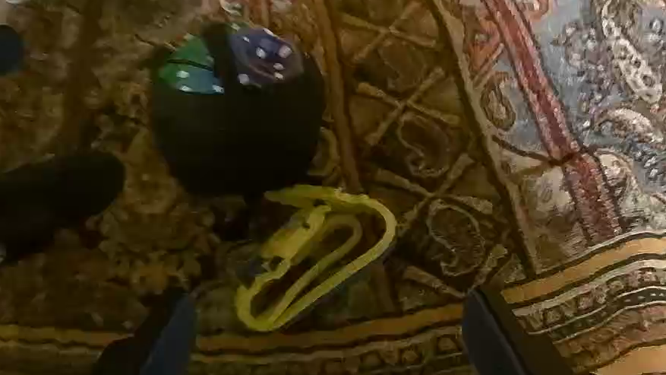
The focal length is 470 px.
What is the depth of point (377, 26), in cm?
20.6
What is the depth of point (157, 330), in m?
0.091
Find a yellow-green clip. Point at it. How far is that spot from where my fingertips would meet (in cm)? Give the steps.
Where the fingertips would meet: pixel (333, 296), depth ≈ 12.9 cm
Yellow-green clip: pixel (323, 209), depth ≈ 15.5 cm
Forward = object depth − fingertip depth = 15.5 − 12.9 = 2.6 cm
Right of the fingertips ≈ -0.3 cm
Down from the fingertips ≈ -2.2 cm
Total distance = √(forward² + right² + down²) = √(2.6² + (-0.3)² + (-2.2)²) = 3.4 cm
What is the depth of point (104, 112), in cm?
21.2
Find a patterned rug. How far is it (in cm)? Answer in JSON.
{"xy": [648, 123], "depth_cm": 16.4}
